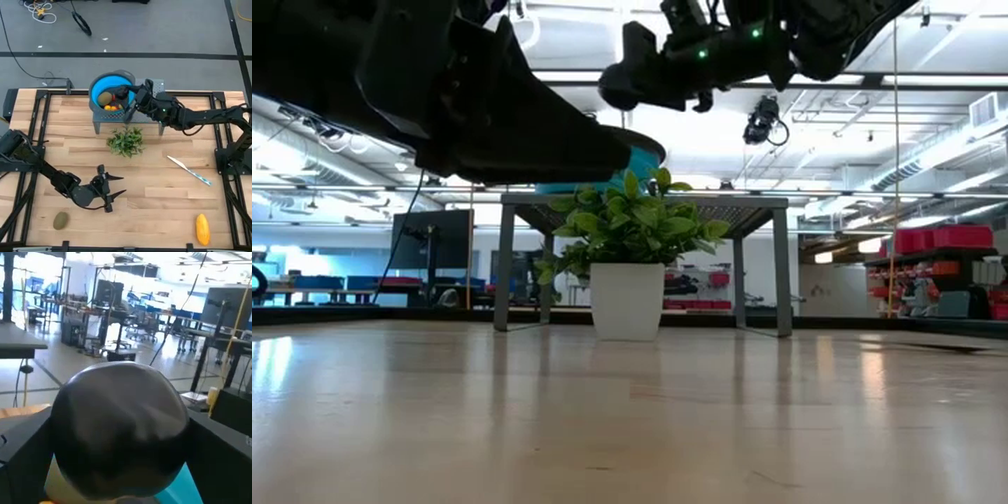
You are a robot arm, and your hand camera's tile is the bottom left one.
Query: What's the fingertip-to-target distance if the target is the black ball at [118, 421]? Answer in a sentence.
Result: The separation between the fingertips and the black ball at [118, 421] measures 2.9 centimeters.
